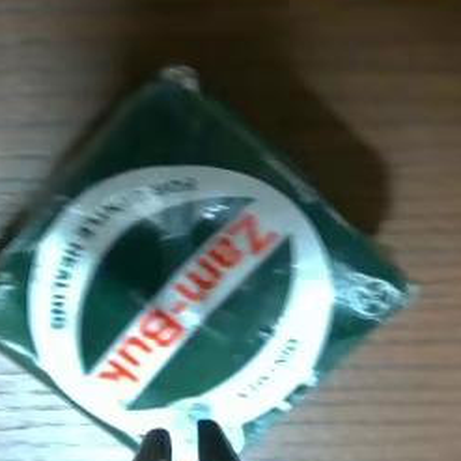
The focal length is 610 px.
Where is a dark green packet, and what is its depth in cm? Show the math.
Pixel: (183, 288)
Edges: (57, 175), (295, 400)
Span in pixels = sqrt((295 - 57)^2 + (400 - 175)^2) = 328 px
Real span: about 6.1 cm
Distance = focal length * real span / span in pixels = 610 * 6.1 / 328 = 11.3 cm
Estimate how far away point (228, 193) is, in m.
0.11
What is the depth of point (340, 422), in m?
0.15
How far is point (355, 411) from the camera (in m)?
0.15
